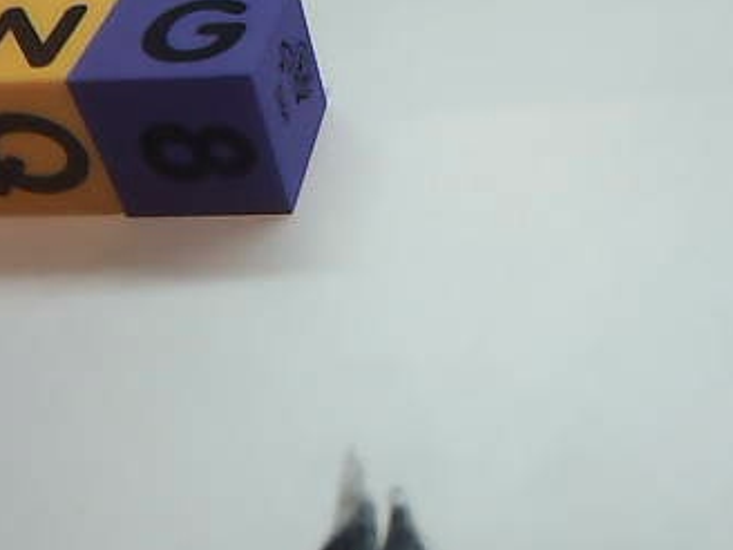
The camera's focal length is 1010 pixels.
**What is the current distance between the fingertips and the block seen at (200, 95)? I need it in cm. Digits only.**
19.2

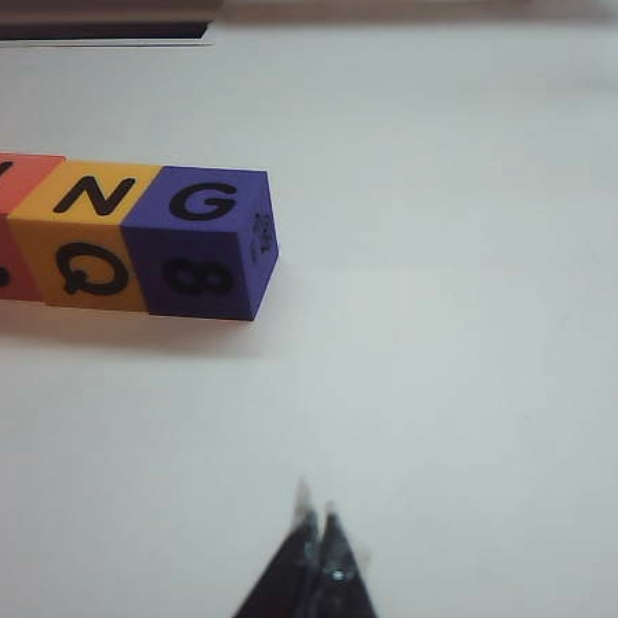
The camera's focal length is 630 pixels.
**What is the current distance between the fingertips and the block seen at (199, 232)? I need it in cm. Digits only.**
19.1

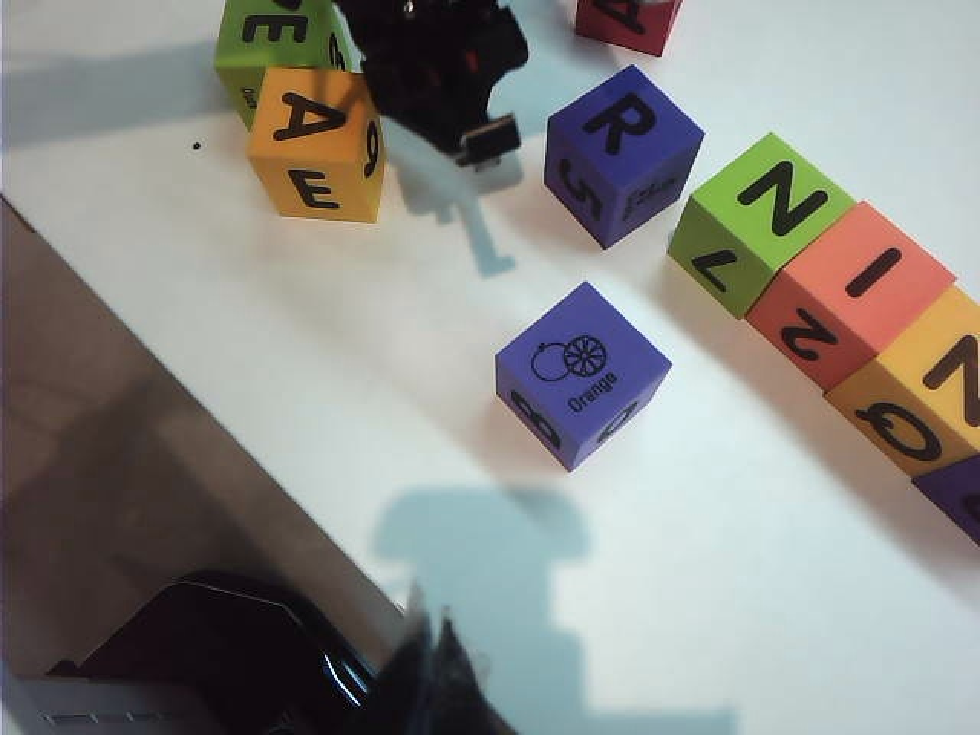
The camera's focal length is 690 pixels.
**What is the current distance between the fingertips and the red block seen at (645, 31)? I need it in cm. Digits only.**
37.1

